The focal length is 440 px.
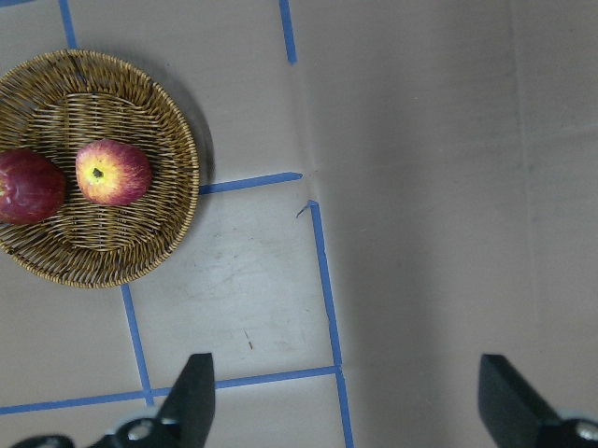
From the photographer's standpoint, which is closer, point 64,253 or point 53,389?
point 64,253

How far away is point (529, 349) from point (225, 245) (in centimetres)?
38.0

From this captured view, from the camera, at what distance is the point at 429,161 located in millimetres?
483

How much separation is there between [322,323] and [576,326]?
298 mm

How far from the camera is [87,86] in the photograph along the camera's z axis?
47.0 cm

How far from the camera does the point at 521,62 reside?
463mm

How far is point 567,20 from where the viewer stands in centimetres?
45.5

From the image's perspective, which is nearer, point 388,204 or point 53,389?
point 388,204

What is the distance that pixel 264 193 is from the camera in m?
0.494

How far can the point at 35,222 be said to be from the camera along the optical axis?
462 millimetres

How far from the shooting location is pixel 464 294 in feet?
1.665

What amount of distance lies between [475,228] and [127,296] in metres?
0.413

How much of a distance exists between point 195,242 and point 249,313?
0.344 ft

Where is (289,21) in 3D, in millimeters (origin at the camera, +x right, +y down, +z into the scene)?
(-19, -215, 462)

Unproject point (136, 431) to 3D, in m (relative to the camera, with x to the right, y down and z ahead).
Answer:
(-0.039, 0.048, 0.100)

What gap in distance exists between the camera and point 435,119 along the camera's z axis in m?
0.476

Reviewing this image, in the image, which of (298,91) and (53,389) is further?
(53,389)

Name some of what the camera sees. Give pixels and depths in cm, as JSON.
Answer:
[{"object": "basket", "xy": [177, 218], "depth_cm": 48.0}, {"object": "apple", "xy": [113, 173], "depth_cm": 43.8}]
